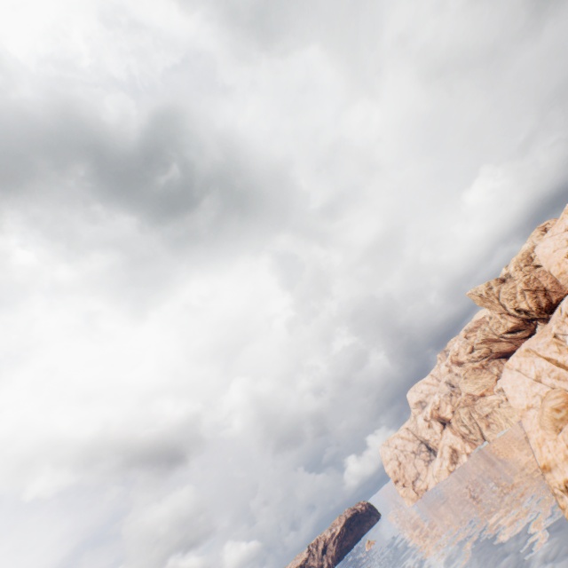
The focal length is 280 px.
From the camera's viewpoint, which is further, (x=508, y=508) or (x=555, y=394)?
(x=508, y=508)

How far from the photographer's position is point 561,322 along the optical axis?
34.7 metres

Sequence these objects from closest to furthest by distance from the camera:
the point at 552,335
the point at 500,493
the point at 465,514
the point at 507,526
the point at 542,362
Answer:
1. the point at 552,335
2. the point at 542,362
3. the point at 507,526
4. the point at 500,493
5. the point at 465,514

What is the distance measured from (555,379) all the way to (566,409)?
3655 millimetres

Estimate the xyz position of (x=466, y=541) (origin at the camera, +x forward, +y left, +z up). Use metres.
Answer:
(62.25, -39.98, -56.51)

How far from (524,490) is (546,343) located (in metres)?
48.4

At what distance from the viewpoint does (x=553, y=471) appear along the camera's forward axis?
37.6 metres

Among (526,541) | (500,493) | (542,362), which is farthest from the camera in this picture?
(500,493)

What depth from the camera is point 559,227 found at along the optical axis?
144 ft

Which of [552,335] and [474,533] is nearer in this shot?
[552,335]

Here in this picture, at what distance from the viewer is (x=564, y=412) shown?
36375 mm

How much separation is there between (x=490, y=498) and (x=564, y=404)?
182 ft

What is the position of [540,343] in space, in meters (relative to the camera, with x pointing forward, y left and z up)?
(37.44, -33.87, -7.90)

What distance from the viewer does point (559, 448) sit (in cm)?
3731

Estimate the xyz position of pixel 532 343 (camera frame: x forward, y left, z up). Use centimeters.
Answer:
(3944, -3445, -820)

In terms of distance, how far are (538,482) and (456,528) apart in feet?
85.4

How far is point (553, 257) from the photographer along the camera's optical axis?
41.4 m

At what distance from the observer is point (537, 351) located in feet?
125

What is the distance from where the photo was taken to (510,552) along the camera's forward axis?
154ft

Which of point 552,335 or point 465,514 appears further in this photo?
point 465,514

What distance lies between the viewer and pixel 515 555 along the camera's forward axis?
45.4 meters

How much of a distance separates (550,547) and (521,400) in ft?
67.8

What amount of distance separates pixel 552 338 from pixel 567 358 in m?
2.67
